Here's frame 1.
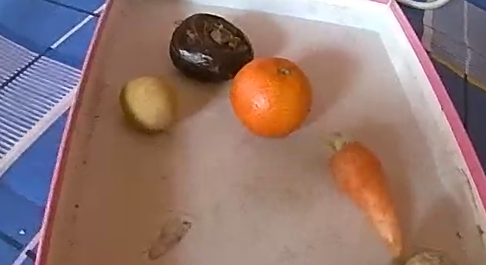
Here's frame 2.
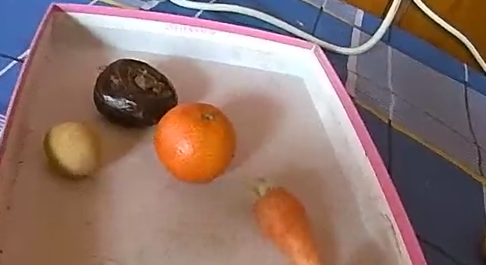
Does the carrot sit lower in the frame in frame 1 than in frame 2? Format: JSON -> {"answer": "no"}
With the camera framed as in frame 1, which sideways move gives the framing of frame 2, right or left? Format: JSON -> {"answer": "right"}
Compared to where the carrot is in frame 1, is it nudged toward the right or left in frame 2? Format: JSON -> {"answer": "left"}
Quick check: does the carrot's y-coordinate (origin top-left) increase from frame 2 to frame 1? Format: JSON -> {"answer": "no"}
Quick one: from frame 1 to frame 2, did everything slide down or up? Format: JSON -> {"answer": "down"}
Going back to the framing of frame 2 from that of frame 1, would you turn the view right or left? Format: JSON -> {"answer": "right"}
